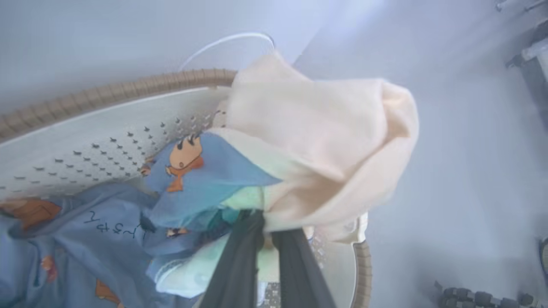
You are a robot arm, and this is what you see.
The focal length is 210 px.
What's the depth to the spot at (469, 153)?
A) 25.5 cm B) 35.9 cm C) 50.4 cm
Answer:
C)
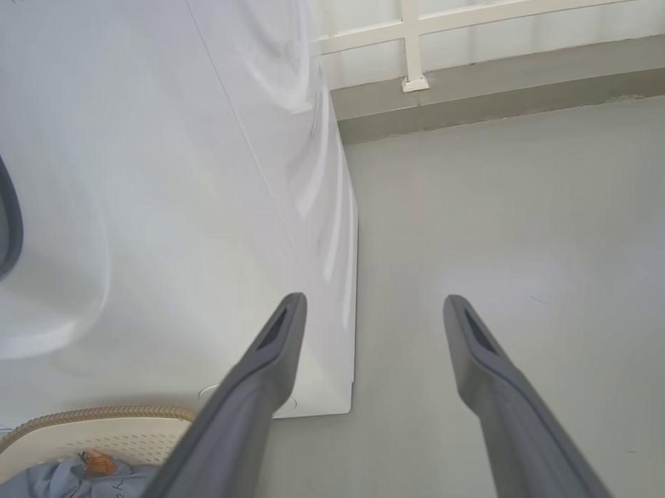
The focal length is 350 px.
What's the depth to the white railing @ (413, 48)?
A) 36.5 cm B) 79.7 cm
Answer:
B)
